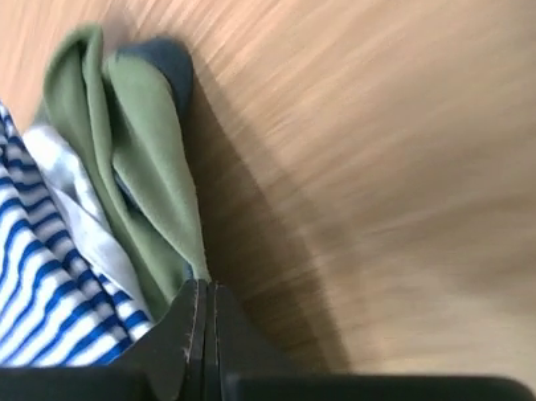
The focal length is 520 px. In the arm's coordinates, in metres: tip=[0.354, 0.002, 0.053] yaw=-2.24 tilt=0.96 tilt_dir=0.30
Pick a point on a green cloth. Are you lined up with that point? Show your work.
Green cloth: at (113, 109)
Spot straight below the gripper: (303, 254)
Offset right in the picture ≈ -0.062 m
Offset up in the picture ≈ 0.043 m
Picture right, in the arm's axes = (cos(yaw), sin(yaw)) = (cos(-2.24), sin(-2.24)) = (-0.620, -0.784)
Picture up, in the arm's axes = (-sin(yaw), cos(yaw)) = (0.784, -0.620)
Move = offset right × picture right + offset up × picture up = -0.062 × (-0.620, -0.784) + 0.043 × (0.784, -0.620) = (0.072, 0.022) m
Goal = tip + move = (0.354, 0.002) + (0.072, 0.022) = (0.426, 0.024) m
Distance to move = √(0.072² + 0.022²) = 0.075 m
Lined up (within 0.02 m)? 0.075 ≥ 0.02, so no
